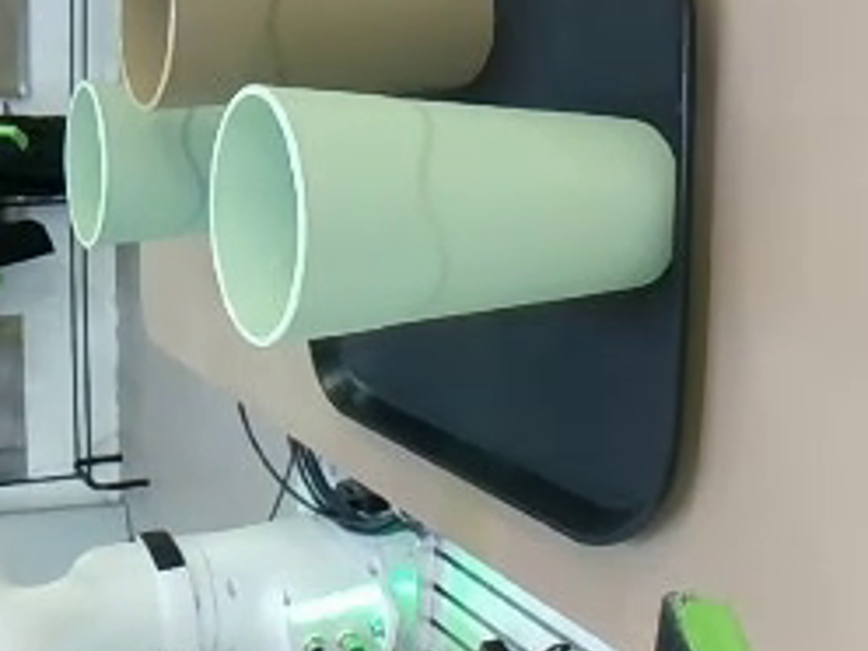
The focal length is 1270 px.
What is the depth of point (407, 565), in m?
0.972
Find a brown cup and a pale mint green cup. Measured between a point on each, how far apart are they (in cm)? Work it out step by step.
Brown cup: at (236, 5), depth ≈ 50.8 cm
Pale mint green cup: at (358, 208), depth ≈ 39.1 cm
Difference in the image plane ≈ 9.9 cm
Depth difference = 50.8 − 39.1 = 11.7 cm
Total distance = √(difference in the image plane² + depth difference²) = √(9.9² + 11.7²) = 15.3 cm
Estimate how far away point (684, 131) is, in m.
0.437
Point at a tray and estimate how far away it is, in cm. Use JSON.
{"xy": [554, 407], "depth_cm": 54.2}
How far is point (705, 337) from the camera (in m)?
0.448
